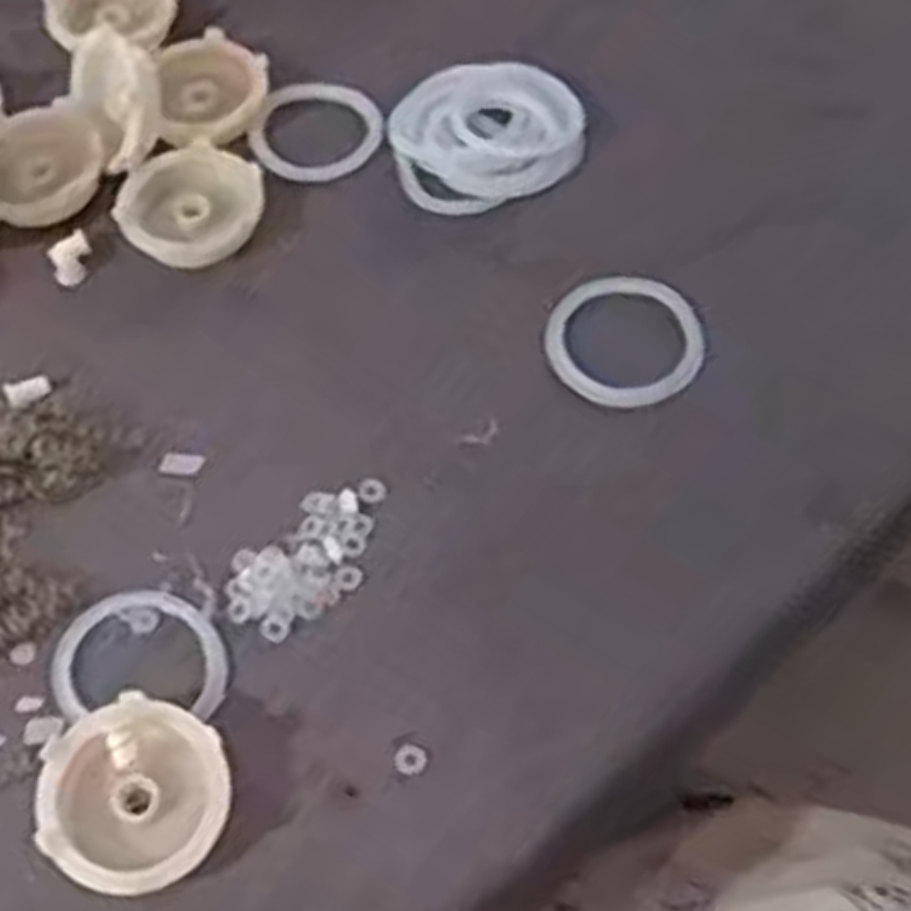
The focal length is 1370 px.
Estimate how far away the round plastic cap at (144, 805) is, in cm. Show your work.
Edges: (133, 690), (133, 897)
True size ≈ 6.5 cm
Apparent size = 897 − 690 = 207 px
Depth = focal length × true size / apparent size = 1370 × 6.5 / 207 = 43.0 cm
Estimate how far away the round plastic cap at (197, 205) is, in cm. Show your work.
Edges: (112, 207), (265, 207)
True size ≈ 6.3 cm
Apparent size = 265 − 112 = 153 px
Depth = focal length × true size / apparent size = 1370 × 6.3 / 153 = 56.4 cm
